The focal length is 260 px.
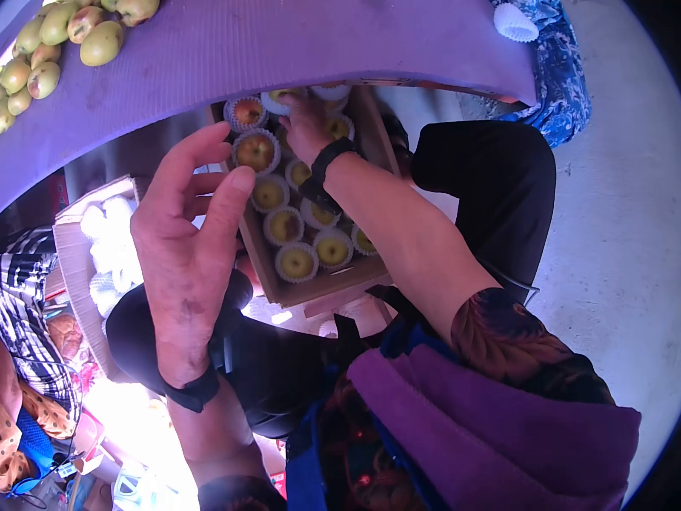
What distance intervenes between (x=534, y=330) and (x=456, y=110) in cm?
81.2

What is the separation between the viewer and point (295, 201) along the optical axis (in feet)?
1.75

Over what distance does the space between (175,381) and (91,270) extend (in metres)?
0.54

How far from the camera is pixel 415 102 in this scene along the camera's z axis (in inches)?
26.41

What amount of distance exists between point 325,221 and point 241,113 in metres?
0.27

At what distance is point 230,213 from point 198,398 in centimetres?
14.6

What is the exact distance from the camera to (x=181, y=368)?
0.14m

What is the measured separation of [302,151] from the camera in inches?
13.56

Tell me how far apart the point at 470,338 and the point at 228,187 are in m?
0.19

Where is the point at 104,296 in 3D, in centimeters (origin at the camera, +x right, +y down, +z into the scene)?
(-54.7, 9.9, 42.0)

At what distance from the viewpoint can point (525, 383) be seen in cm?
11.6

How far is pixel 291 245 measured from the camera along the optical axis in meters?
0.50

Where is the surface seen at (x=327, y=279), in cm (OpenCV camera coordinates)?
(-2.6, 4.9, 53.5)

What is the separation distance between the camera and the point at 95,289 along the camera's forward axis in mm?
410

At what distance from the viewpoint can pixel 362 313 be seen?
2.303 feet

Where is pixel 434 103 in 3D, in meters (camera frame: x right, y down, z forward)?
(0.310, -0.476, 0.688)

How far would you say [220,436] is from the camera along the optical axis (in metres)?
0.19

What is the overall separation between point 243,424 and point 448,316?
23.9cm

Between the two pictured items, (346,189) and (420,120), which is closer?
(346,189)

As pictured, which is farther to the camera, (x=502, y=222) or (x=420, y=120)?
(x=420, y=120)
